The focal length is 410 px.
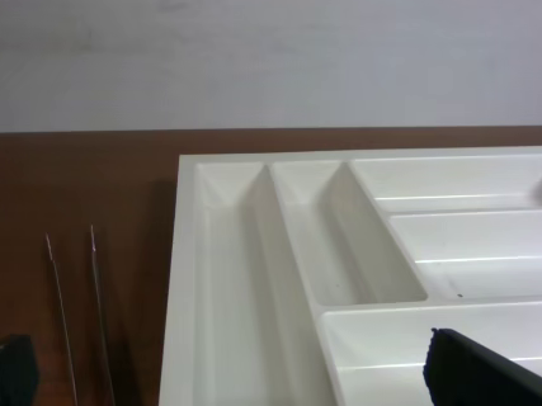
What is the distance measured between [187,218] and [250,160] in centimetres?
11.6

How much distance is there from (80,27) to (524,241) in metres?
0.560

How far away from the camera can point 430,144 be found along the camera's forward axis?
598 millimetres

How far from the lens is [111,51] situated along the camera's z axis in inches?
21.30

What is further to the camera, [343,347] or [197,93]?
[197,93]

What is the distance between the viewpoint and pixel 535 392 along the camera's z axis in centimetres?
6.8

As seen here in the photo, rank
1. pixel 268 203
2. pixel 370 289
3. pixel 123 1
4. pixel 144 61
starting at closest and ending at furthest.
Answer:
pixel 370 289, pixel 268 203, pixel 123 1, pixel 144 61

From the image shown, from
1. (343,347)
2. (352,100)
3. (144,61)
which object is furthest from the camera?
(352,100)

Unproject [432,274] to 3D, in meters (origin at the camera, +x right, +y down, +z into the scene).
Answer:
(0.137, 0.061, 0.363)

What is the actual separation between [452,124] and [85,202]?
54.3 cm

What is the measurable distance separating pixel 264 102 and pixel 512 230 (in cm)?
36.0

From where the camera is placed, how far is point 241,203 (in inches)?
16.96

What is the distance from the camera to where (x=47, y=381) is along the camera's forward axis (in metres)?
0.256

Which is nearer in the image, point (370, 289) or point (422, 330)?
point (422, 330)

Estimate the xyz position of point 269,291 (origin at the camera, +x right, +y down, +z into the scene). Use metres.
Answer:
(-0.002, 0.072, 0.339)

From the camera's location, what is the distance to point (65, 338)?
28.5 centimetres

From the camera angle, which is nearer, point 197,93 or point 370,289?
point 370,289

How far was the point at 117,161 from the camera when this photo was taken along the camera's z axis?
1.674ft

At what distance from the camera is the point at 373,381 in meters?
0.275

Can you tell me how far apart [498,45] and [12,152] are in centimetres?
68.0

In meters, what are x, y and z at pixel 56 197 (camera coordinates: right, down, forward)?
(-0.237, -0.006, 0.436)

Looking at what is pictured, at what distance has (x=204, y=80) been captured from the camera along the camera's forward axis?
1.893ft

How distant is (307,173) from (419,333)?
0.199 meters
